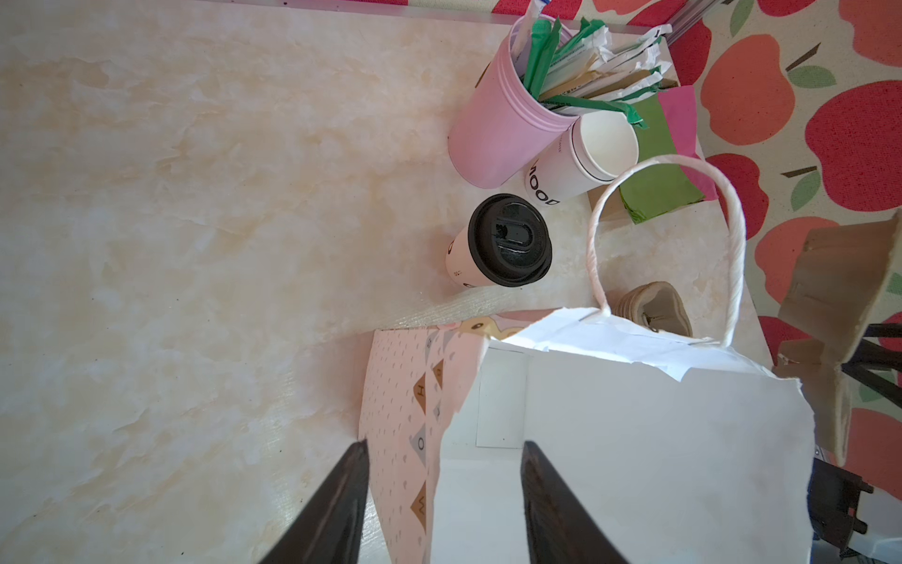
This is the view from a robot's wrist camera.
In normalised coordinates running from -1 at the left edge to +1 at the right edge, is the cup's horizontal coordinate positive or negative?
positive
Turning the image 90 degrees clockwise, in which half would the cup land, top or bottom?
bottom
